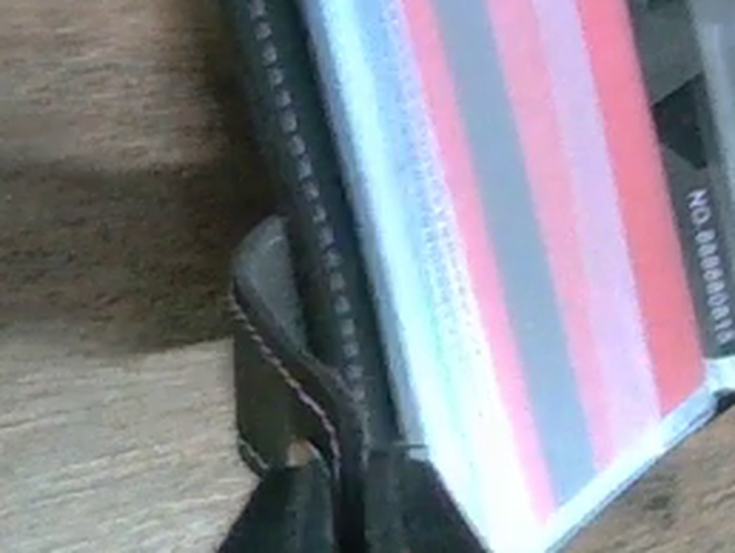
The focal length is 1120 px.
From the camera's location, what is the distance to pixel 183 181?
0.146 m

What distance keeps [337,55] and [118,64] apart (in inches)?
1.11

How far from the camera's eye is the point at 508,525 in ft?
0.512

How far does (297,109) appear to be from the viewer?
13.8 centimetres

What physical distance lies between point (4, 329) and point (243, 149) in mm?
40

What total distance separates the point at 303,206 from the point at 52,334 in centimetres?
3.4

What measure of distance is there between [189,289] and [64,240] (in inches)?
0.73

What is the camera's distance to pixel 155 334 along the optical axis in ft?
0.475

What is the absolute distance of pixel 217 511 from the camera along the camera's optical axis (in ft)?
0.496

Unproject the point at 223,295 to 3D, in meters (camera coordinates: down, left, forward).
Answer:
(0.002, 0.019, 0.150)

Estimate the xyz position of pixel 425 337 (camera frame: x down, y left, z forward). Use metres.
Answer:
(0.007, -0.007, 0.146)

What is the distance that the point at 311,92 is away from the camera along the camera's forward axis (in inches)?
5.48

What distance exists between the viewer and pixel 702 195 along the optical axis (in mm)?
190

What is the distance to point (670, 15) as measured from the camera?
0.605 ft

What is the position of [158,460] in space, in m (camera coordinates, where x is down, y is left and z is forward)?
(0.023, 0.027, 0.146)

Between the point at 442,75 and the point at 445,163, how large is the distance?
12 mm

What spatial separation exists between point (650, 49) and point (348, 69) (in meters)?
0.067

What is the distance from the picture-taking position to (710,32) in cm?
18.6
